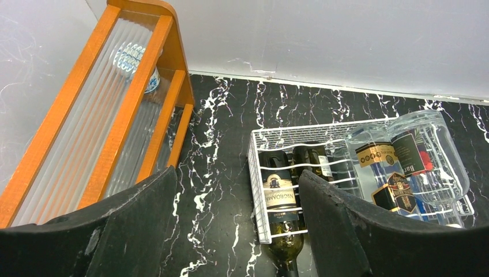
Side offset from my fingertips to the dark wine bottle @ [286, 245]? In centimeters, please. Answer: Right by 9.0 centimeters.
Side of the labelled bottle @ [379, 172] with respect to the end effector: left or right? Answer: Right.
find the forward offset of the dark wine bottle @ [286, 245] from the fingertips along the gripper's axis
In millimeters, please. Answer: 67 millimeters.
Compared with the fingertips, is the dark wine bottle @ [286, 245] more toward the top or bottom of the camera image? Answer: Bottom.
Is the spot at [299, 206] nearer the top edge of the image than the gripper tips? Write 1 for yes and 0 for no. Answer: 0.
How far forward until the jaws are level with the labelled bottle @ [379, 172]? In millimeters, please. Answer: 149 millimeters.
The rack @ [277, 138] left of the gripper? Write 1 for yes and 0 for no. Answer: 0
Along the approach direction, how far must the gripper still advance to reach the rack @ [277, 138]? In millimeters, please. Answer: 250 millimeters.
